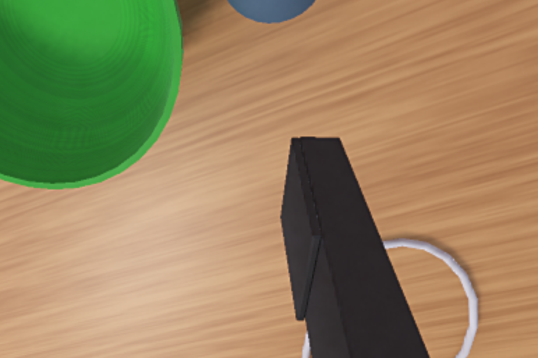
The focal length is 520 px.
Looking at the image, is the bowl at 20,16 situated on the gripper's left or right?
left
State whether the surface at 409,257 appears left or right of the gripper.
right
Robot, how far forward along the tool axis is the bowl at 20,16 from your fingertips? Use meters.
0.153 m
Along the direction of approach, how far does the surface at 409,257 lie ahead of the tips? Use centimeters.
10.2 cm
